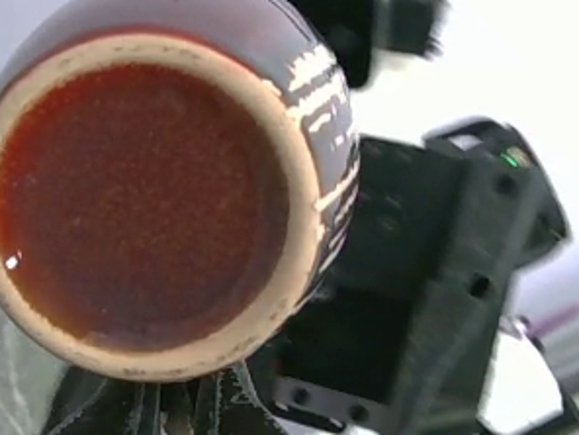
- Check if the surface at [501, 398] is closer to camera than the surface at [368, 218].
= no
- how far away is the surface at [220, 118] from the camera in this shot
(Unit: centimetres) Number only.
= 8.9
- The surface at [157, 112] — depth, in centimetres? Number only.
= 8.9
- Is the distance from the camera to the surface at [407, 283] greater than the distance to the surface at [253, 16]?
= yes
